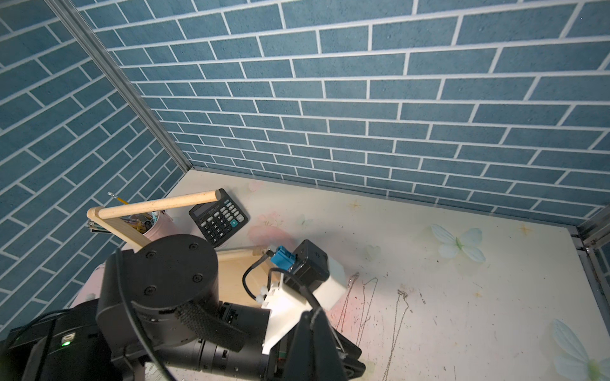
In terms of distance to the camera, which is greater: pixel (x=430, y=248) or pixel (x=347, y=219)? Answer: Pixel (x=347, y=219)
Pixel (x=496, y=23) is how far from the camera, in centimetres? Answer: Roughly 30.4 cm
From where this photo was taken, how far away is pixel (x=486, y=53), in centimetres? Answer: Roughly 33.0 cm
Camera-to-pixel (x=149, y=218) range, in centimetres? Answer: Roughly 54.7 cm
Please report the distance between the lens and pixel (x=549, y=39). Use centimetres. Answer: Roughly 29.8 cm
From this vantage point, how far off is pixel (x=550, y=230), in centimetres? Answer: Roughly 47.8 cm
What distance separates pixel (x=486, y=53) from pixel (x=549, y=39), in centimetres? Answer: Roughly 6.9 cm
